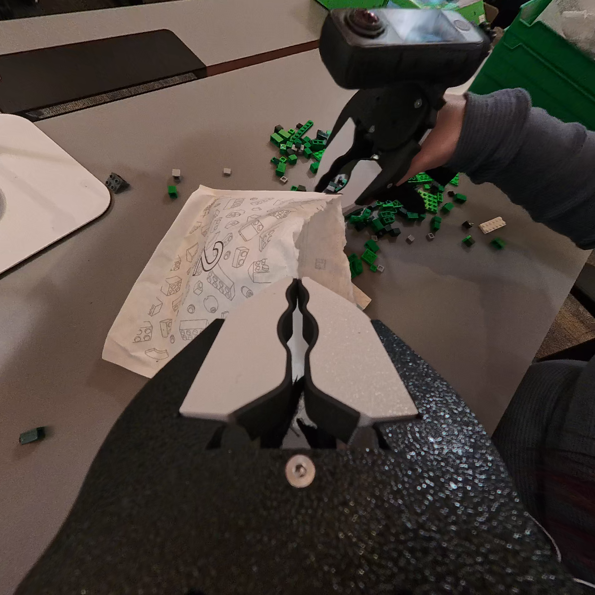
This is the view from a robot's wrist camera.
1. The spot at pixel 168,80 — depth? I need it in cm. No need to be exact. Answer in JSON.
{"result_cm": 35}
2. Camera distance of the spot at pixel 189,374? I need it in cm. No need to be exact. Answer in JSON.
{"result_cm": 7}
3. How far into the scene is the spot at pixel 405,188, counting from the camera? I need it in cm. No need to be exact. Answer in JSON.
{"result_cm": 28}
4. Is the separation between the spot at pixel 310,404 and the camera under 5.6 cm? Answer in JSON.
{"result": false}
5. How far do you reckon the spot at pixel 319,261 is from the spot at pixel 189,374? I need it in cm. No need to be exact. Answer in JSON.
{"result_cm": 11}
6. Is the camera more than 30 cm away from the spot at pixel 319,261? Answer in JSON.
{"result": false}
